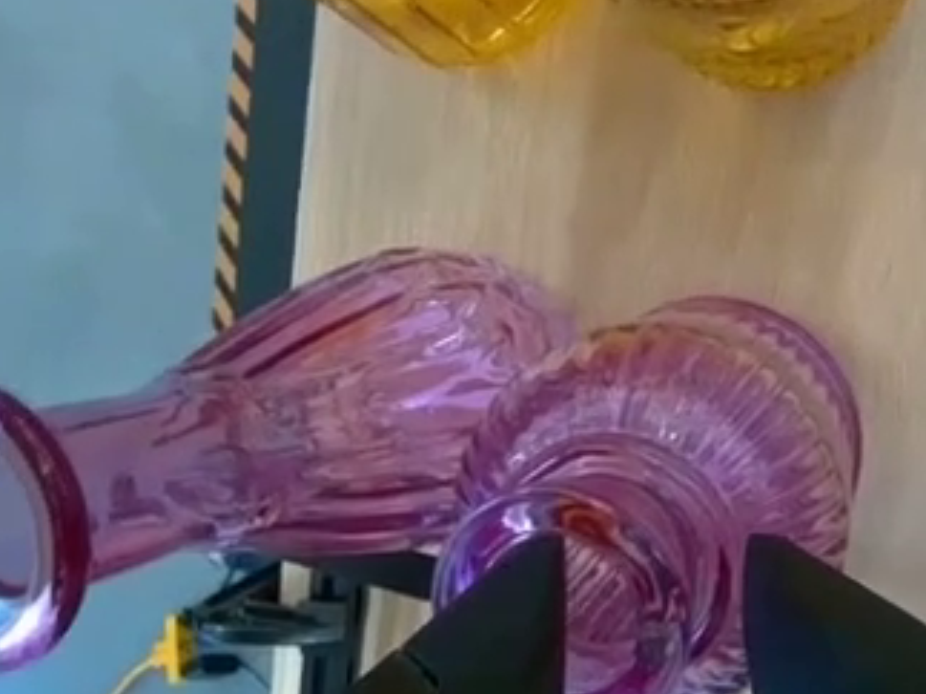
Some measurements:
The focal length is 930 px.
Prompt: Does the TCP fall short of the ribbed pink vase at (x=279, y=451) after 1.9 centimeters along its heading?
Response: yes

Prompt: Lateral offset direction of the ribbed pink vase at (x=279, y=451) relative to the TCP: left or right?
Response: left

